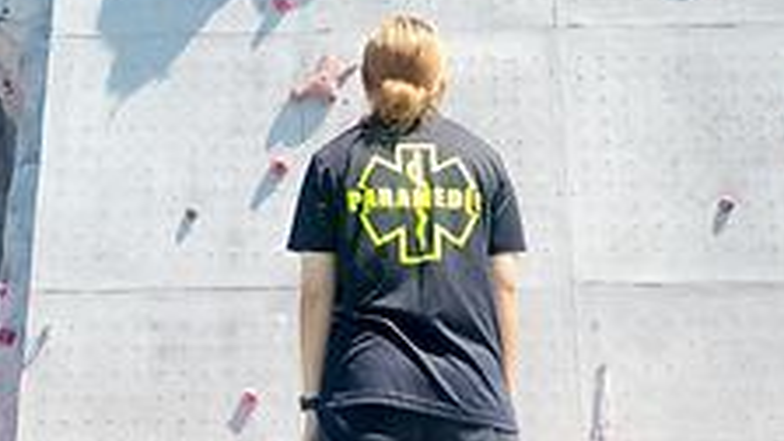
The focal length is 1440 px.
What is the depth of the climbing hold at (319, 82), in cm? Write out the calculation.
Opposite edges: (289, 98), (357, 61)
True span ≈ 23.7 cm
Span in the image = sqrt((357 - 289)^2 + (98 - 61)^2) = 77 px
Depth = focal length * true span / span in the image = 1440 * 23.7 / 77 = 443.2 cm
